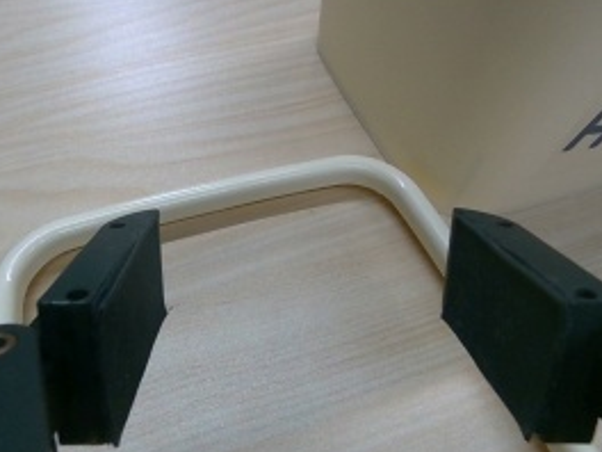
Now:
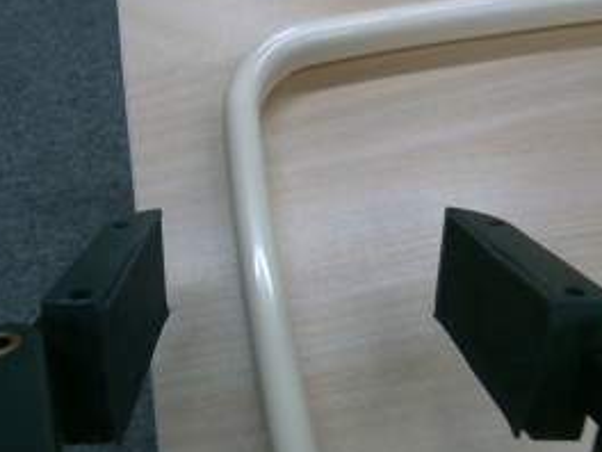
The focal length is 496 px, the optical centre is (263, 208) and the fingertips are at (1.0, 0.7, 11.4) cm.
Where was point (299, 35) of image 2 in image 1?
[60, 225]
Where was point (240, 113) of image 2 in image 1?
[1, 295]
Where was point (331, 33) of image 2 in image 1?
[89, 220]
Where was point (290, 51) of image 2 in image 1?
[56, 237]
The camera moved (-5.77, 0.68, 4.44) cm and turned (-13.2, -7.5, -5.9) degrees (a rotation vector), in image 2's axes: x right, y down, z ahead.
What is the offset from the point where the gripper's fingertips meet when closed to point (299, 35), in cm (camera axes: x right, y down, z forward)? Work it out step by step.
In image 1: (60, 225)
Lens distortion: small
Without the rotation = (60, 225) rotated by (13.2, 7.5, 5.9) degrees = (134, 94)
Parallax in x = 134 - 299 = -165 px
Pixels from centre = 134 - 263 = -129 px
Depth = (focal length * move right - pixels from centre * move ahead) / parallax = (496 * (-5.77) - (-129) * 4.44) / (-165) = (-2861.92 - (-572.76)) / (-165) = -2289.16 / (-165) = 13.9 cm
Right of the camera = (x - centre x) * depth / focal length = (299 - 263) * 13.9 / 496 = 1.0 cm
Down from the camera = (y - centre y) * depth / focal length = (35 - 208) * 13.9 / 496 = -4.8 cm
Offset = (right, down, depth) - fingertips = (1.0, -4.8, 13.9) - (1.0, 0.7, 11.4) = (0.0, -5.5, 2.5) cm
Between the fingers? no
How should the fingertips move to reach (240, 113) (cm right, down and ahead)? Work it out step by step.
In image 1: (1, 295)
Lens distortion: small
Without the rotation = (1, 295) rotated by (13.2, 7.5, 5.9) degrees = (79, 156)
Parallax in x = 79 - 240 = -161 px
Pixels from centre = 79 - 263 = -184 px
Depth = (focal length * move right - pixels from centre * move ahead) / parallax = (496 * (-5.77) - (-184) * 4.44) / (-161) = (-2861.92 - (-816.96)) / (-161) = -2044.96 / (-161) = 12.7 cm
Right of the camera = (x - centre x) * depth / focal length = (240 - 263) * 12.7 / 496 = -0.6 cm
Down from the camera = (y - centre y) * depth / focal length = (113 - 208) * 12.7 / 496 = -2.4 cm
Offset = (right, down, depth) - fingertips = (-0.6, -2.4, 12.7) - (1.0, 0.7, 11.4) = (-1.6, -3.1, 1.3) cm
Between the fingers? no
